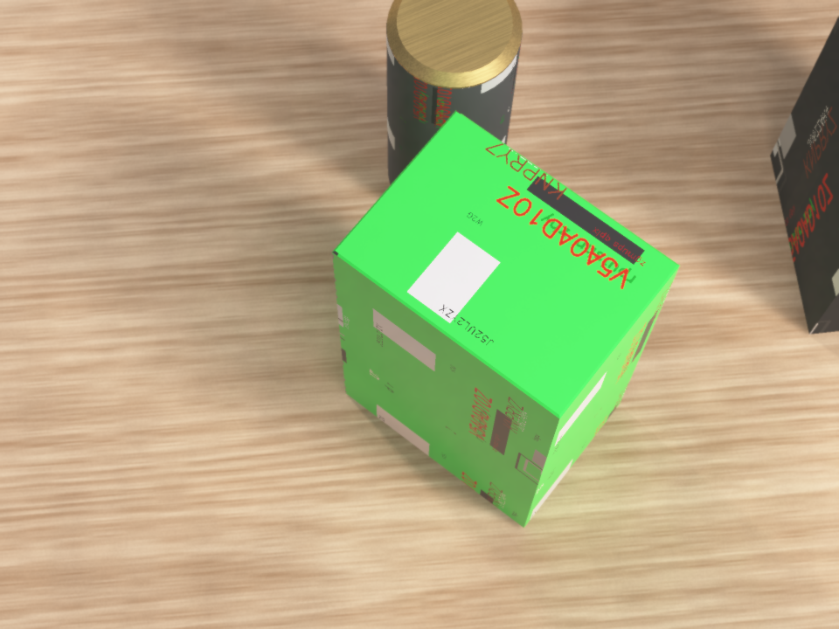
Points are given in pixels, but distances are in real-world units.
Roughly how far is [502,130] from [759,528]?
203mm

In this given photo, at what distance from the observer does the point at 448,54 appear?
1.987 ft

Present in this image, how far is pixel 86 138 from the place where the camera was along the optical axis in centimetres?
74.0

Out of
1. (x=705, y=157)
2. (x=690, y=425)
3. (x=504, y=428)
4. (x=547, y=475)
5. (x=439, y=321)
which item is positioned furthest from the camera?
(x=705, y=157)

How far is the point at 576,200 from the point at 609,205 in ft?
0.586

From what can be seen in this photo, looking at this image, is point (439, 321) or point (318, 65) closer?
point (439, 321)

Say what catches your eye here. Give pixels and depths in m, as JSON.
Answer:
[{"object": "can", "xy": [448, 70], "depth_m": 0.603}]

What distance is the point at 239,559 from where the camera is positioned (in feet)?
2.198

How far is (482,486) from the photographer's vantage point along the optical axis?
2.185ft

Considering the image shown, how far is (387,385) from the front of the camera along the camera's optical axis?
64.0 cm

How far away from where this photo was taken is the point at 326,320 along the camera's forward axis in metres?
0.709

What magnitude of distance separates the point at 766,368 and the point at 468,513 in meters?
0.149

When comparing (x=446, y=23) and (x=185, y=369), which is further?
(x=185, y=369)

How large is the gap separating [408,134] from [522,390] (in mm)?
164

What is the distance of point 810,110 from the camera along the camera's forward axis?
0.674 m

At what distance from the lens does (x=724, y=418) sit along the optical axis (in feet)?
2.282

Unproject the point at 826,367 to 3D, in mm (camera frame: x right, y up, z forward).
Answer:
(181, -24, 705)

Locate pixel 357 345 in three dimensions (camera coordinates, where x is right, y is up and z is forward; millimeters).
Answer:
(-24, -12, 622)
